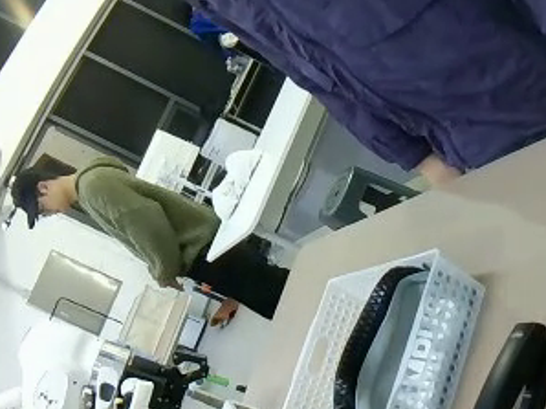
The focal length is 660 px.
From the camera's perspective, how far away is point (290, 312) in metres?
1.246

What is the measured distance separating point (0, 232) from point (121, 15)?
8.240 feet

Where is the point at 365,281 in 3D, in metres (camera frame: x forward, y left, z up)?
(0.814, -0.115, -0.096)

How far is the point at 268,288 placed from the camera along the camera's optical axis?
267.4cm

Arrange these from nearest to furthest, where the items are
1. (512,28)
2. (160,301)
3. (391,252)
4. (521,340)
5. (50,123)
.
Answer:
(521,340)
(512,28)
(391,252)
(160,301)
(50,123)

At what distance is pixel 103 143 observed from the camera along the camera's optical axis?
6.579m

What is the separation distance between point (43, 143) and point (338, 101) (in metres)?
6.099

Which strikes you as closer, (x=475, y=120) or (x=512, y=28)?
(x=512, y=28)

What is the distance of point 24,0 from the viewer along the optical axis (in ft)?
19.868

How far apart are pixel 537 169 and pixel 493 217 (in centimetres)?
7.8

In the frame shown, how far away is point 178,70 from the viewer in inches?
262.78

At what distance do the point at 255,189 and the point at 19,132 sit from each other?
487.9 centimetres

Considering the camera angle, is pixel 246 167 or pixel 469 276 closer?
pixel 469 276

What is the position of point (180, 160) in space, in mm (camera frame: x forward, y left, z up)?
(4934, 696, 333)

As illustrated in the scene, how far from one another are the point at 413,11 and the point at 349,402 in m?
0.418

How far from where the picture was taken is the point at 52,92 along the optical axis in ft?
21.204

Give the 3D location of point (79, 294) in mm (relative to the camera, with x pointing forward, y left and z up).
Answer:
(6357, 1932, -856)

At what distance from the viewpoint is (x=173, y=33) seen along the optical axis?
6.690 m

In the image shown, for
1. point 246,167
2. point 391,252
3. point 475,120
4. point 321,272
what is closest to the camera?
point 475,120

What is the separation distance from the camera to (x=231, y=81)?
6.698 m

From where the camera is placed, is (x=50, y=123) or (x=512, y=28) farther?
(x=50, y=123)

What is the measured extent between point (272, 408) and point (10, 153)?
5.842 metres

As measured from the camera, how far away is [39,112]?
640.4cm
